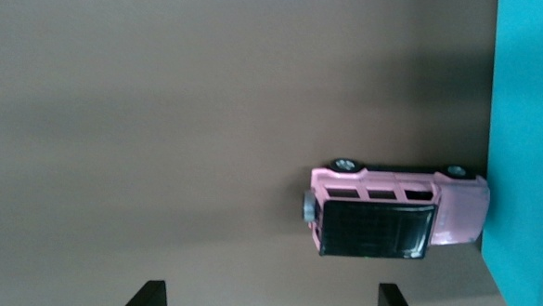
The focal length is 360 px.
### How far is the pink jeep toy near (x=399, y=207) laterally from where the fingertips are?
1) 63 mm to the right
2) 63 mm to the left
1

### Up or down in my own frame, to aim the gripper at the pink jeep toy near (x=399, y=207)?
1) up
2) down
1

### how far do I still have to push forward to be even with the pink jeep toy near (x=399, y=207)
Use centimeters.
2.6 cm

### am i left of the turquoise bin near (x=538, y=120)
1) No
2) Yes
2

